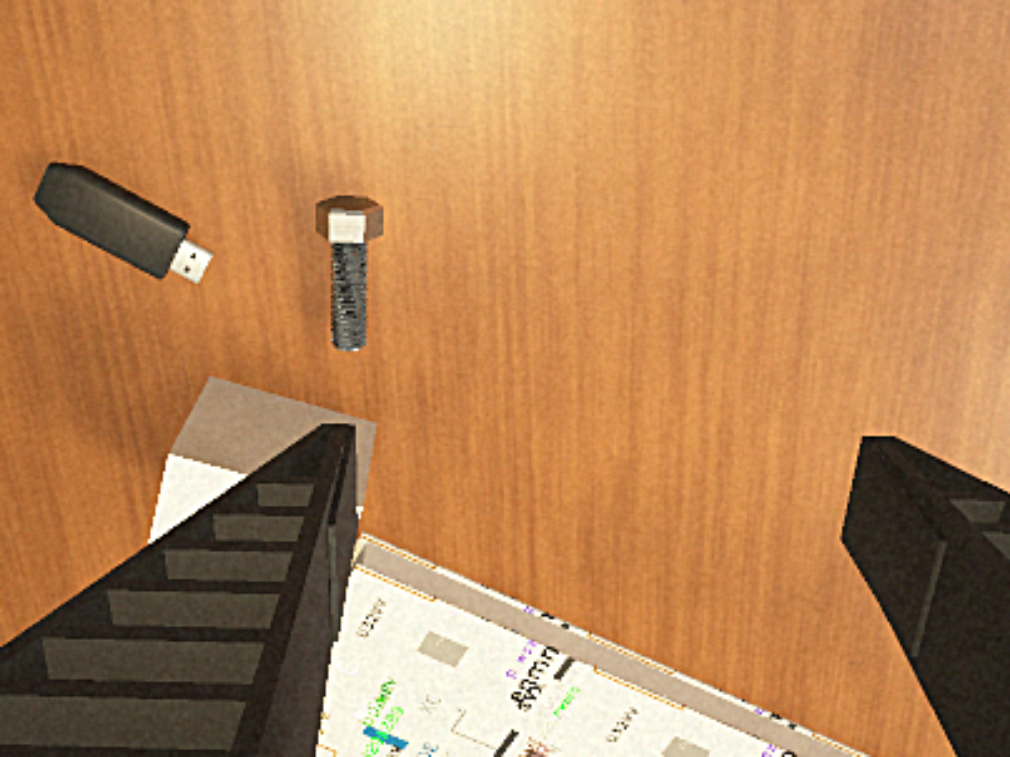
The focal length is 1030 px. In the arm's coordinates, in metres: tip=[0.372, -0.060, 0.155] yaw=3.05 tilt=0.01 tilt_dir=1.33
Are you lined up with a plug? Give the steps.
Plug: pixel (119, 221)
Spot straight below the gripper: (549, 251)
Offset right in the image ~ -0.092 m
Offset up in the image ~ 0.007 m
Image right, in the arm's axes = (cos(yaw), sin(yaw)) = (cos(3.05), sin(3.05)) = (-0.996, 0.091)
Image up, in the arm's axes = (-sin(yaw), cos(yaw)) = (-0.091, -0.996)
Move = offset right * image right + offset up * image up = -0.092 * (-0.996, 0.091) + 0.007 * (-0.091, -0.996) = (0.091, -0.015) m
Goal = tip + move = (0.372, -0.060) + (0.091, -0.015) = (0.463, -0.075) m
Distance to move = sqrt(0.091**2 + (-0.015)**2) = 0.092 m
Lined up (within 0.02 m)? 0.092 >= 0.02, so no
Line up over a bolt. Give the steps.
Bolt: pixel (349, 261)
Spot straight below the gripper: (549, 251)
Offset right in the image ~ -0.043 m
Offset up in the image ~ 0.000 m
Image right, in the arm's axes = (cos(yaw), sin(yaw)) = (cos(3.05), sin(3.05)) = (-0.996, 0.091)
Image up, in the arm's axes = (-sin(yaw), cos(yaw)) = (-0.091, -0.996)
Move = offset right * image right + offset up * image up = -0.043 * (-0.996, 0.091) + 0.000 * (-0.091, -0.996) = (0.043, -0.004) m
Goal = tip + move = (0.372, -0.060) + (0.043, -0.004) = (0.415, -0.064) m
Distance to move = sqrt(0.043**2 + (-0.004)**2) = 0.043 m
Lined up already (within 0.02 m)? 0.043 >= 0.02, so no
